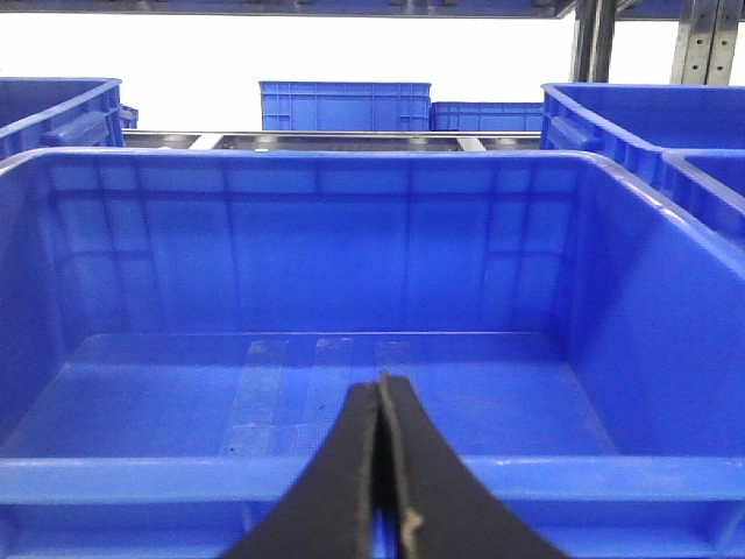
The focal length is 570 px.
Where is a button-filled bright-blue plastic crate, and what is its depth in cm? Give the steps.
Position in the image: (293, 105)
Edge pixels: (262, 105), (428, 107)
Size in pixels = √((428 − 262)² + (107 − 105)²) = 166 px
Actual size ≈ 41.1 cm
Depth = focal length × actual size ÷ size in pixels = 570 × 41.1 ÷ 166 = 141.1 cm
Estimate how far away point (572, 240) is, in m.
0.448
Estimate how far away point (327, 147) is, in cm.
109.9
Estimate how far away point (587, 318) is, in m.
0.426
